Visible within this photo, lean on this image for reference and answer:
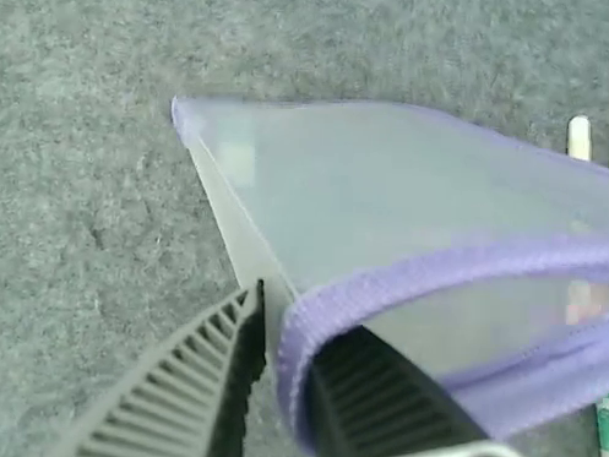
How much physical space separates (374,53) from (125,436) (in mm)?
285

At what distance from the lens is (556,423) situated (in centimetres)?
33.1

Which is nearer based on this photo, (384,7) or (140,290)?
(140,290)

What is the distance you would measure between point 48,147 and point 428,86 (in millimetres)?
215

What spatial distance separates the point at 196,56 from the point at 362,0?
4.24 inches

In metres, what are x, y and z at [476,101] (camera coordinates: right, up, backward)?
(0.107, 0.079, -0.341)

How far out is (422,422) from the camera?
0.09 metres

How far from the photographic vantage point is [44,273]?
26.5 cm

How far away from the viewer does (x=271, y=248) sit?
5.71 inches

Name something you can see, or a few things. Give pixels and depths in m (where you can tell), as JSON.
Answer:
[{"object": "grey carpet", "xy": [45, 97], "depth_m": 0.274}, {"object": "white pen", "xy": [580, 139], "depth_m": 0.351}, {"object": "translucent pouch", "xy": [412, 195]}]

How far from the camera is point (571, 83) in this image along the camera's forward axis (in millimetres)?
363

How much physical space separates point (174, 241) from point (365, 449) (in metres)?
0.21

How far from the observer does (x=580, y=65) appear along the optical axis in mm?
367

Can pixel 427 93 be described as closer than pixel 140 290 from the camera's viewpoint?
No

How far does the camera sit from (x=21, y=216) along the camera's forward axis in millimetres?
265

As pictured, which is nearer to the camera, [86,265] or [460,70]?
[86,265]

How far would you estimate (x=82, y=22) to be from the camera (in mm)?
283

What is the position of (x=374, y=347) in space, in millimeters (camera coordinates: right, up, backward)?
(14, -24, -111)
